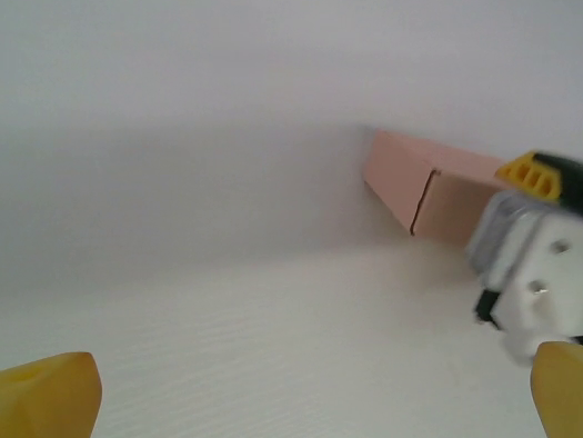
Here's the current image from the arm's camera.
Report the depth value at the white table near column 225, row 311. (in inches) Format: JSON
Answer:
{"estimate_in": 11}
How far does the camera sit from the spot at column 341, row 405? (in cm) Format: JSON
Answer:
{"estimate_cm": 28}
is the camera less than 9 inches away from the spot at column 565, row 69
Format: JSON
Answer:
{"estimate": false}
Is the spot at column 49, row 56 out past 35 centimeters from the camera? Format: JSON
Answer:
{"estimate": false}
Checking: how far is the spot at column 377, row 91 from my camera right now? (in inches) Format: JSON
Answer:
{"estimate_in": 15}
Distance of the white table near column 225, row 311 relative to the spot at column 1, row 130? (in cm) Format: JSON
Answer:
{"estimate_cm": 17}
